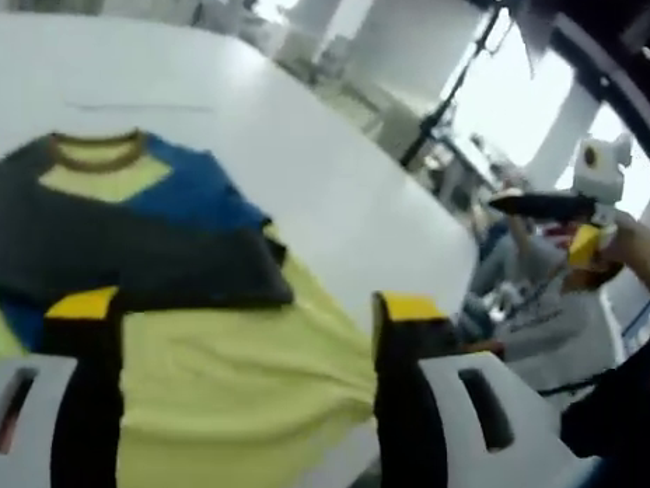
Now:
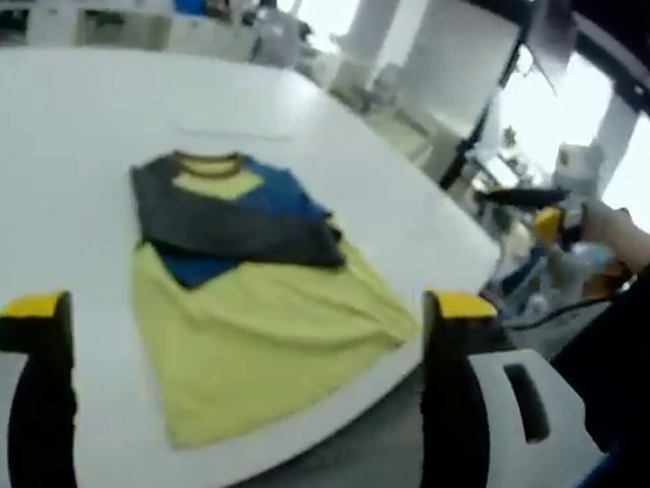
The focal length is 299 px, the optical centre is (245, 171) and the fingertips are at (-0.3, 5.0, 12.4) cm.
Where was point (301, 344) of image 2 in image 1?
[223, 441]
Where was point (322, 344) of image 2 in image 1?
[260, 437]
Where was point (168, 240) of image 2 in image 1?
[12, 283]
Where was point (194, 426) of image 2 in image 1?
out of view
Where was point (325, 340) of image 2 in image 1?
[263, 432]
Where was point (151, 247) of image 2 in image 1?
out of view
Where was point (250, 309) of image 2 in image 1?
[135, 393]
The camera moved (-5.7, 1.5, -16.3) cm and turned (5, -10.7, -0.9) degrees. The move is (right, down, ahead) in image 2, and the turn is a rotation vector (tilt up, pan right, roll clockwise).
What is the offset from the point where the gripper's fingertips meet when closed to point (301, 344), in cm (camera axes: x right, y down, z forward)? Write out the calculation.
In image 1: (223, 441)
Lens distortion: too large to triangulate
Depth by eye ≈ 29.8 cm
Right of the camera ≈ 6.5 cm
Down from the camera ≈ 19.8 cm
From the fingertips = (right, down, depth) − fingertips = (6.5, 19.8, 29.8) − (-0.3, 5.0, 12.4) = (6.8, 14.8, 17.4) cm
Would the fingertips close on that exact spot? no
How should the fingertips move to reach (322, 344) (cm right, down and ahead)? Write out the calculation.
In image 1: (260, 437)
Lens distortion: too large to triangulate
Depth by eye ≈ 30.3 cm
Right of the camera ≈ 9.2 cm
Down from the camera ≈ 20.5 cm
From the fingertips = (right, down, depth) − fingertips = (9.2, 20.5, 30.3) − (-0.3, 5.0, 12.4) = (9.5, 15.5, 17.9) cm
Would the fingertips close on that exact spot? no
